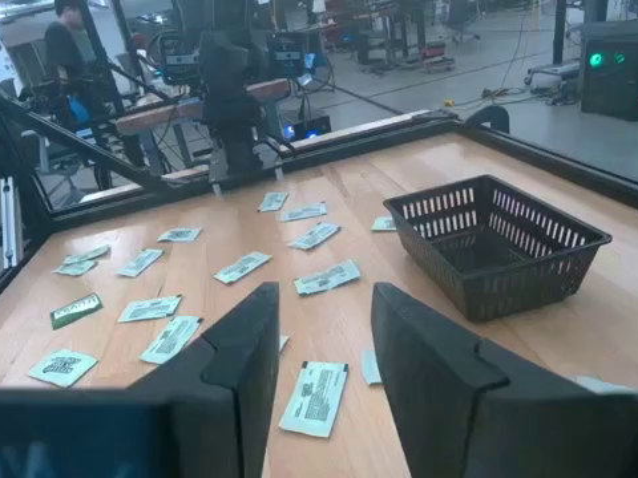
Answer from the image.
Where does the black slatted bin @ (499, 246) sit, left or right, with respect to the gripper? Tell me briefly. Going by the photo, right.
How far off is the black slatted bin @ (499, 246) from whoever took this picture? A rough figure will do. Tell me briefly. About 41 centimetres.
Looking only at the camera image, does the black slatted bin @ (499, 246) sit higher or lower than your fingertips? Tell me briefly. In the camera image, the black slatted bin @ (499, 246) appears higher than the fingertips.
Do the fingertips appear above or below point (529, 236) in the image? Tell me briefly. In the image, the fingertips are below point (529, 236).
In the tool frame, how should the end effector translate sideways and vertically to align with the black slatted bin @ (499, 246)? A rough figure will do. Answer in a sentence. You'd move 19 centimetres to the right and 9 centimetres down.
